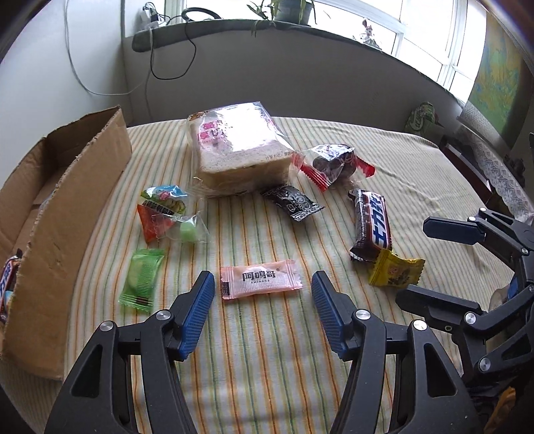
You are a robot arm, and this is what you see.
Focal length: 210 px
[request] The bagged bread loaf is fixed in place; which horizontal direction should the red-wrapped cake be shifted to reach it?
[reply] left
[request] Is the green packet located at (142,278) supposed to come closer to the camera or go farther from the camera to get to the red-wrapped cake?
[reply] farther
[request] Across the image, toward the pink candy packet located at (261,279), which way does the colourful jelly pack need to go? Left or right?
[reply] right
[request] As the image shows it, is the pink candy packet located at (261,279) left or right of the green packet located at (142,278)?
[reply] right
[request] To get the green packet located at (142,278) onto the red-wrapped cake, is the required image direction down or up?
[reply] up
